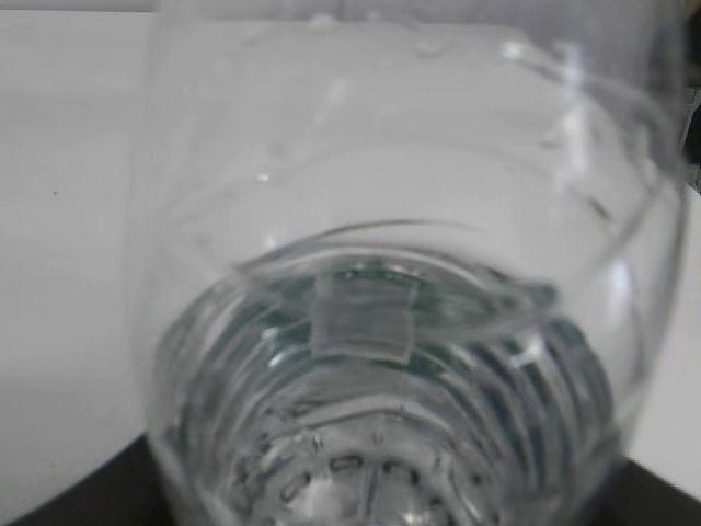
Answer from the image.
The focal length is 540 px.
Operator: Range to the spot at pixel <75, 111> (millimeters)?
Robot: 342 mm
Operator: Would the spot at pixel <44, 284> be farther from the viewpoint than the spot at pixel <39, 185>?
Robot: no
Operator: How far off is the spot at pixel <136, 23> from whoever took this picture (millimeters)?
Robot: 496 mm
